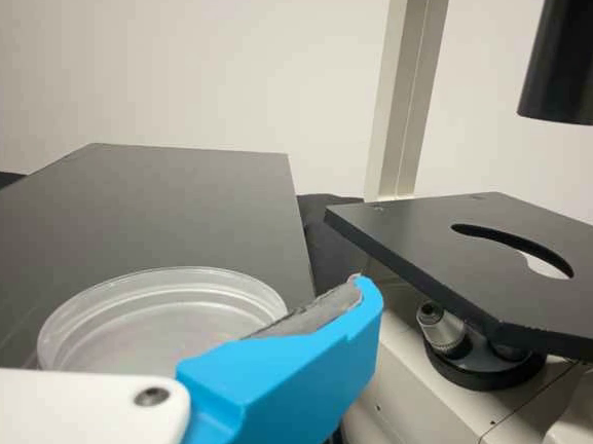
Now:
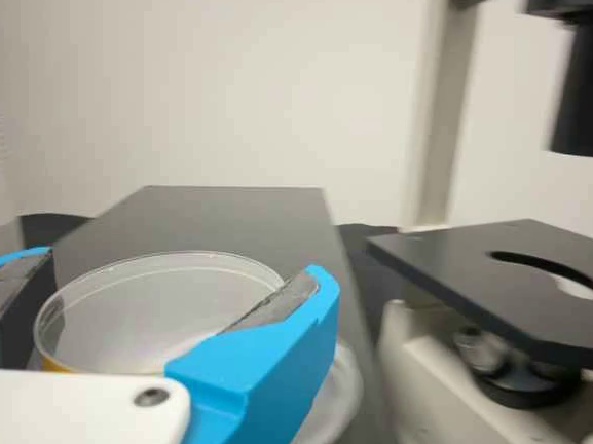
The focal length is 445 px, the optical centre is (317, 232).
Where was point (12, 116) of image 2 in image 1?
out of view
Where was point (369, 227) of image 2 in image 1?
[335, 197]
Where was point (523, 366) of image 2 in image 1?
[483, 346]
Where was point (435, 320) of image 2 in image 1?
[395, 295]
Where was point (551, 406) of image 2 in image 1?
[510, 388]
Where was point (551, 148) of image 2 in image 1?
[523, 112]
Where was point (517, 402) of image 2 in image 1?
[475, 383]
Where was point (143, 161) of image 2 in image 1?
[93, 118]
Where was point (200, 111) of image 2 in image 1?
[157, 66]
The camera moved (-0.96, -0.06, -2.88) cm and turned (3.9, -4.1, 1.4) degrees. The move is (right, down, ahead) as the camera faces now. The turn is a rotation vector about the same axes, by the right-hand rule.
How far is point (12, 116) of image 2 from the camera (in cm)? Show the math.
Same point in image 1: out of view, so can't triangulate
Estimated depth ≈ 98.9 cm
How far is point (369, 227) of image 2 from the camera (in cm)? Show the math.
Same point in image 1: (335, 197)
Lens distortion: small
With the camera's turn undone = (335, 197) rotated by (-3.9, 4.1, -1.4) degrees = (366, 226)
Disparity in x = 366 - 369 = -3 px, too small to triangulate
Estimated depth ≈ 107.1 cm
